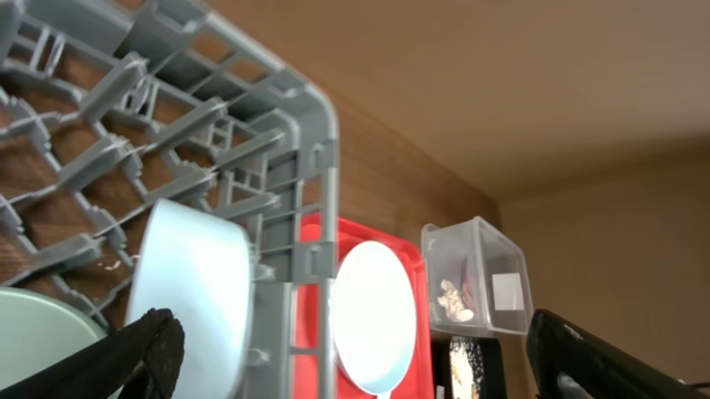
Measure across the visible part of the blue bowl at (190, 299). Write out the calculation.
Physical size ≈ 5.2 cm
Edge pixels: (131, 293), (251, 310)
Size in the image = √((251 − 131)² + (310 − 293)²) = 121 px
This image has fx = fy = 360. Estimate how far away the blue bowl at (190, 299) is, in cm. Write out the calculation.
Distance from the camera = focal length × physical size ÷ size in the image = 360 × 5.2 ÷ 121 = 15.5 cm
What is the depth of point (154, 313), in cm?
8.6
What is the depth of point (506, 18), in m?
0.42
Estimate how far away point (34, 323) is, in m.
0.15
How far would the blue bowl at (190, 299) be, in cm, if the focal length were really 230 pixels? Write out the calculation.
Distance from the camera = focal length × physical size ÷ size in the image = 230 × 5.2 ÷ 121 = 9.9 cm
